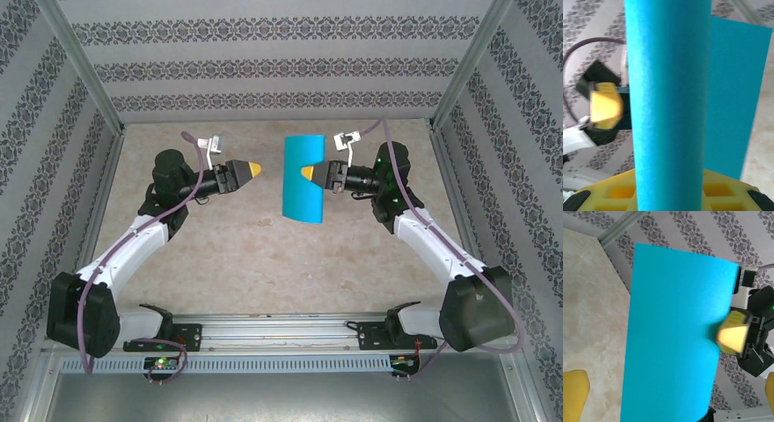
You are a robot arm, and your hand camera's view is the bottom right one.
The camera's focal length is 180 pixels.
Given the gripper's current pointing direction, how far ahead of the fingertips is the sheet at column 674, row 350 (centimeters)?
7.5cm
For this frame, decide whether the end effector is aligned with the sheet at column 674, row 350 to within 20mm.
no
